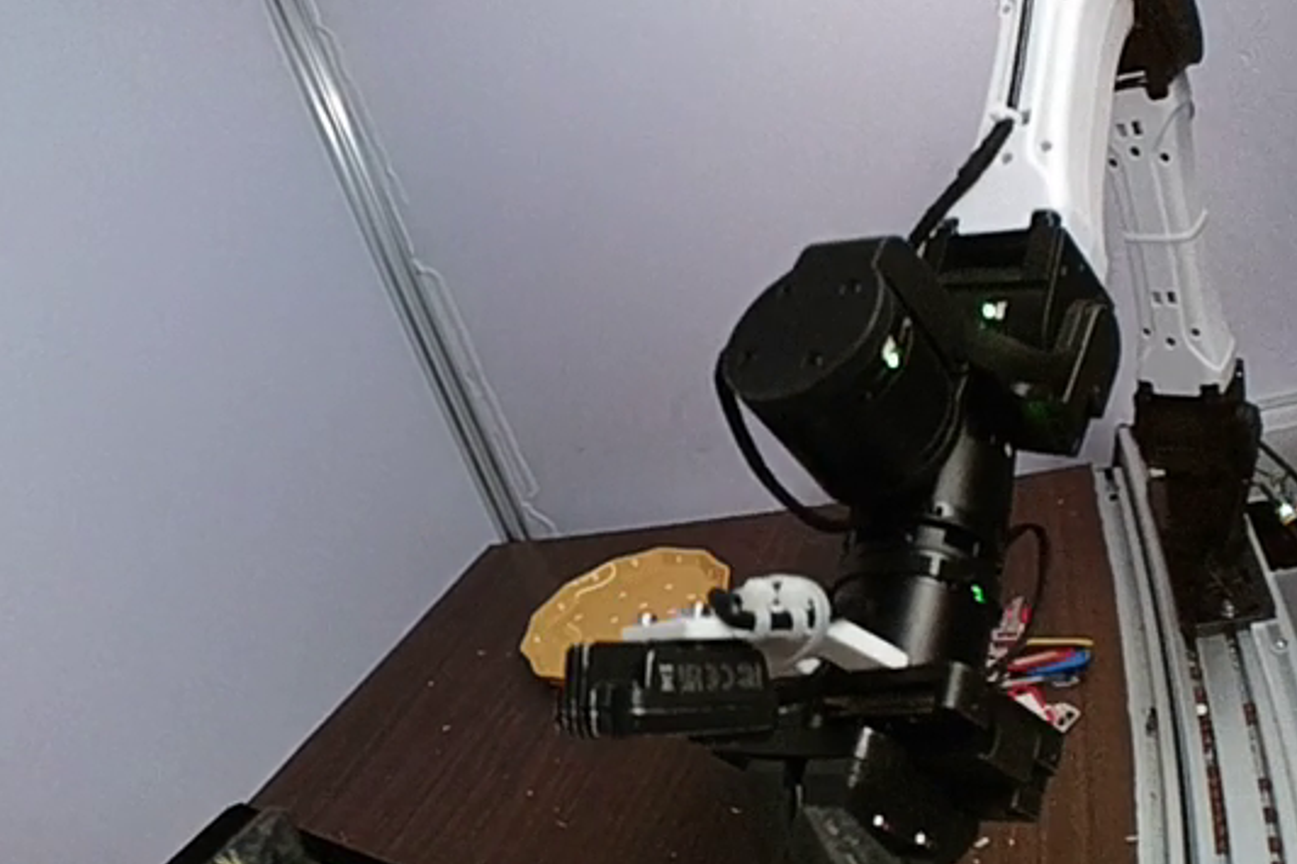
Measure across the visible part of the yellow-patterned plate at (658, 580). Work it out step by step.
Actual size ≈ 19.3 cm
Edges: (523, 654), (704, 553)
Size in pixels = √((704 − 523)² + (654 − 553)²) = 207 px
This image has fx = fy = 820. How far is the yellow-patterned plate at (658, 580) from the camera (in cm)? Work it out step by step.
Depth = focal length × actual size ÷ size in pixels = 820 × 19.3 ÷ 207 = 76.5 cm
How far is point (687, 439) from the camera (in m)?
0.90
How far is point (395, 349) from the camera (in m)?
0.96
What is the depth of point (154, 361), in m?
0.70
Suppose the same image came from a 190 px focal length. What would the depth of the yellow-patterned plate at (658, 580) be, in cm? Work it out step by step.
Depth = focal length × actual size ÷ size in pixels = 190 × 19.3 ÷ 207 = 17.7 cm
